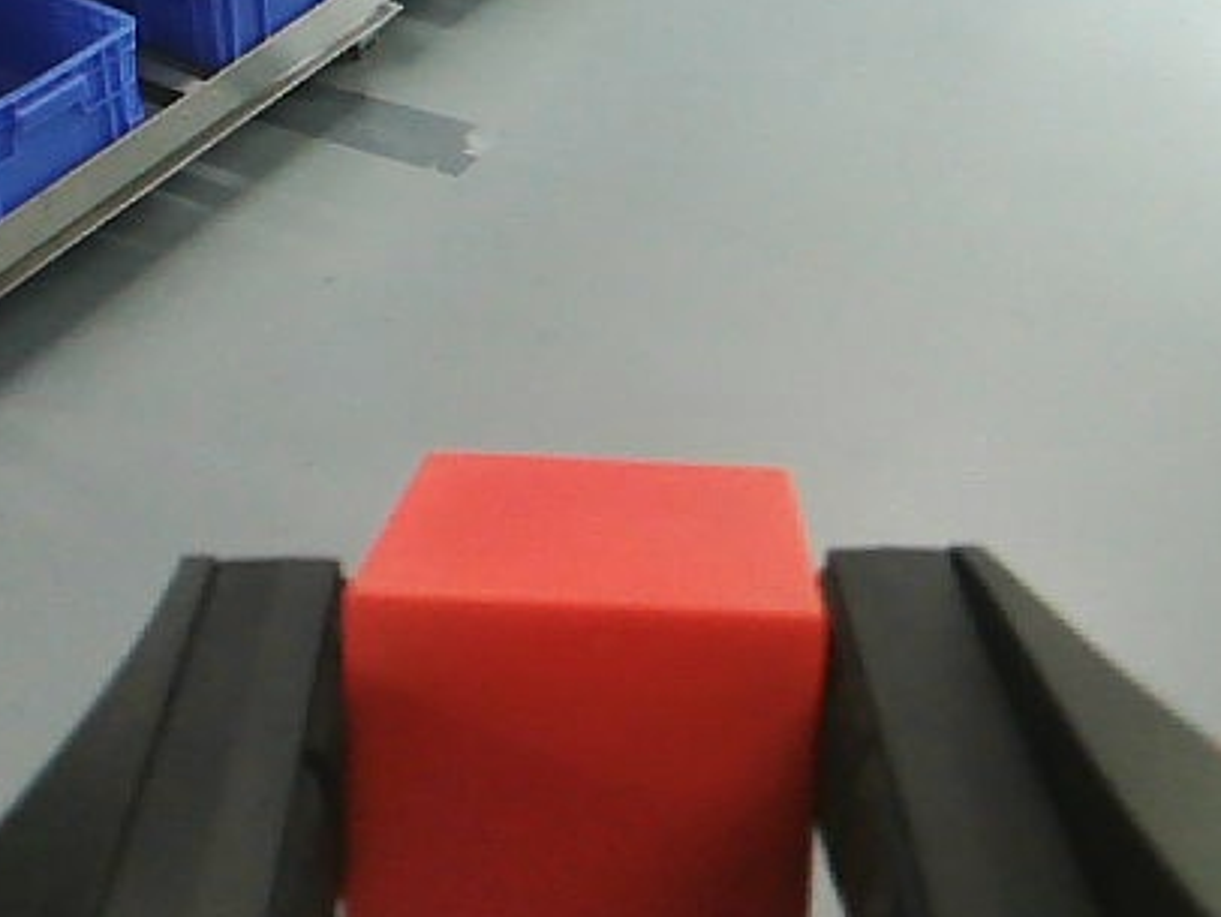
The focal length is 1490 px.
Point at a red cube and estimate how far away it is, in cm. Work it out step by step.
Position in the image: (587, 641)
Endpoints: (350, 736), (816, 736)
Apparent size = 816 − 350 = 466 px
Physical size ≈ 3.3 cm
Distance = focal length × physical size / apparent size = 1490 × 3.3 / 466 = 10.6 cm
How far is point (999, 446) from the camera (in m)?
1.59
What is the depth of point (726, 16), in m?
2.47
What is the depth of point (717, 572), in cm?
10.8
